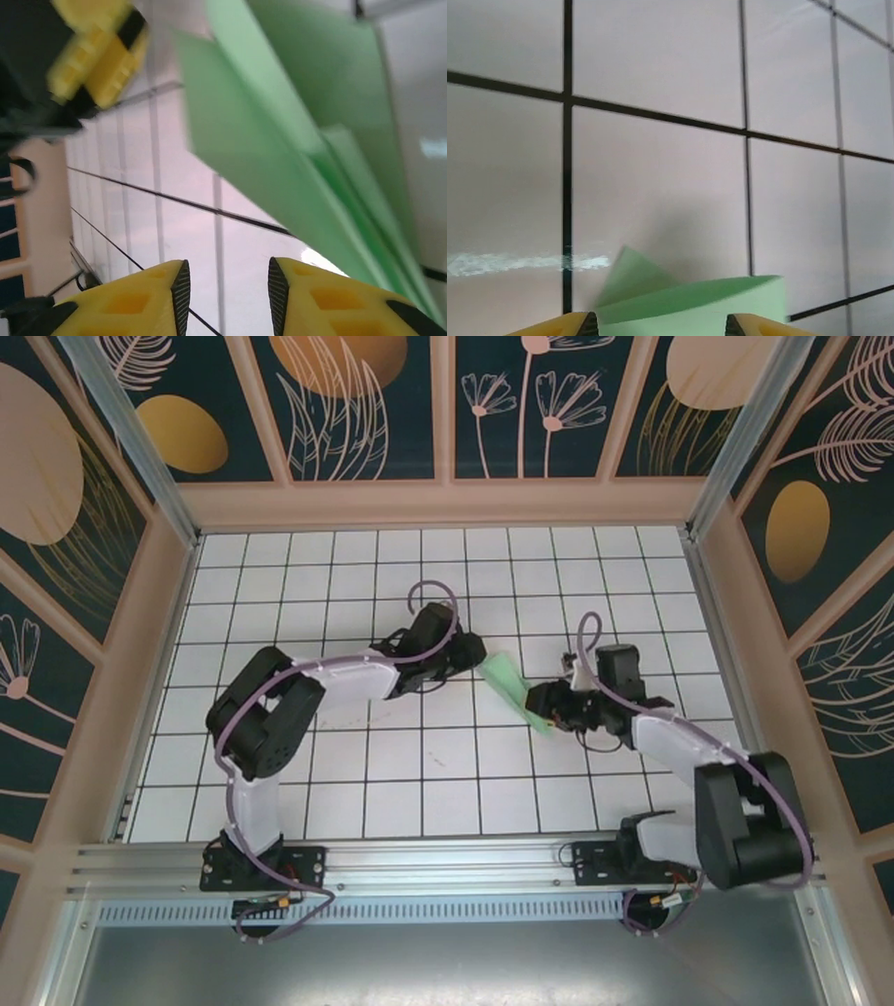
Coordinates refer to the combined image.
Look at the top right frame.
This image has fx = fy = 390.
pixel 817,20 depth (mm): 265
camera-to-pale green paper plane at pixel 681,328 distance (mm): 145
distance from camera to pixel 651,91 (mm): 165
